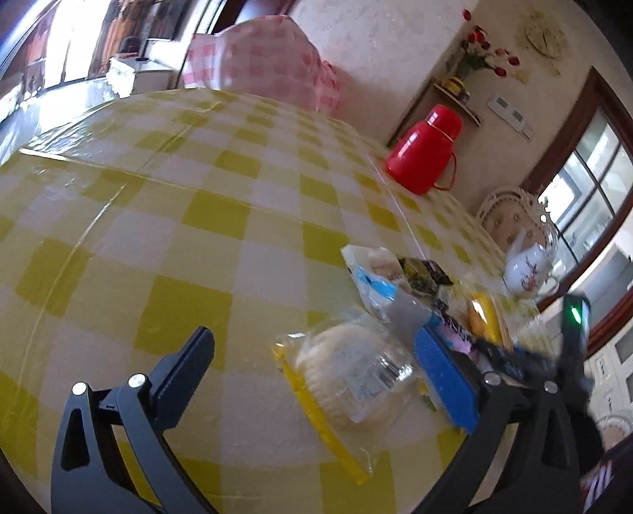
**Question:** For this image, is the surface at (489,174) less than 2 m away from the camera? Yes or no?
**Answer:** yes

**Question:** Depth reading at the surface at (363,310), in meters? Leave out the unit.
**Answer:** 0.211

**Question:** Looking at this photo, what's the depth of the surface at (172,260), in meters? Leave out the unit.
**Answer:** 0.155

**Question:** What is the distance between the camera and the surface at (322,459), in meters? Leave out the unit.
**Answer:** 0.110

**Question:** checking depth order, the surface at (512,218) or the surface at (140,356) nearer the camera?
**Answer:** surface at (140,356)

